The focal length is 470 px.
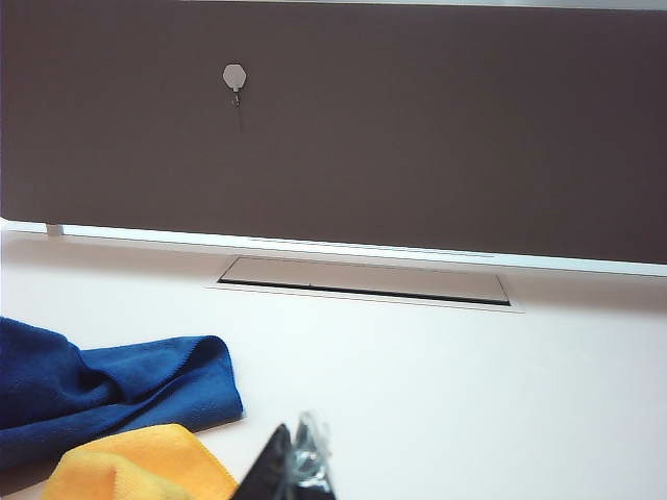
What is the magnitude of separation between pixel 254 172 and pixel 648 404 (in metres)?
0.54

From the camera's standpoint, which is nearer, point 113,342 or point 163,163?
point 113,342

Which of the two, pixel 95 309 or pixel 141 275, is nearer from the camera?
pixel 95 309

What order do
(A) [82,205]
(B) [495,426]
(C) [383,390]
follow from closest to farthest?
(B) [495,426]
(C) [383,390]
(A) [82,205]

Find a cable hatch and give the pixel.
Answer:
[364, 282]

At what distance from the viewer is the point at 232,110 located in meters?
0.66

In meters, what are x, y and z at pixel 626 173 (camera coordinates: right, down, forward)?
(0.381, -0.099, 0.631)

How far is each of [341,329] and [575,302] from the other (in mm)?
307

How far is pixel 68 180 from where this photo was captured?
2.386 ft

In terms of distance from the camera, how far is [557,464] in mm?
344

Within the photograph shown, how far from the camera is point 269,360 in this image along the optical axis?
1.490 ft

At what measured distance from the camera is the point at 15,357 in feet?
1.06

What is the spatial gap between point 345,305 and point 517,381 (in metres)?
0.21

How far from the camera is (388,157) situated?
0.66 meters

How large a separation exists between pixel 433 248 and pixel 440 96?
0.704ft

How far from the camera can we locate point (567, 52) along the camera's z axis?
0.59 metres

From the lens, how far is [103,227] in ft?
2.46

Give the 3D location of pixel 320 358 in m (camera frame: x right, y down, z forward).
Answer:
(-0.018, 0.107, 0.461)
